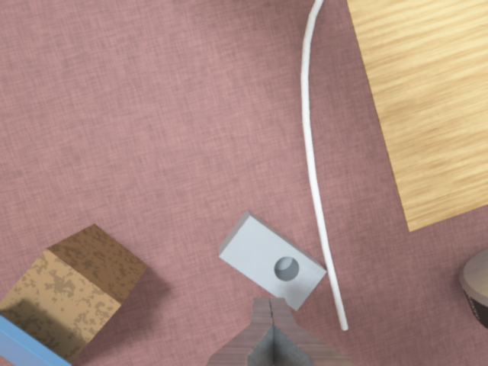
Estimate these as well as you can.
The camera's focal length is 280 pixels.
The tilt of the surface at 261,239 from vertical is 90°.
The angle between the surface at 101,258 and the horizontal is 90°.
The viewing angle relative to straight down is 7°.
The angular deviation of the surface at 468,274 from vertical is 0°.
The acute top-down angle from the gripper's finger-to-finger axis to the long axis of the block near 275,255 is 37°.
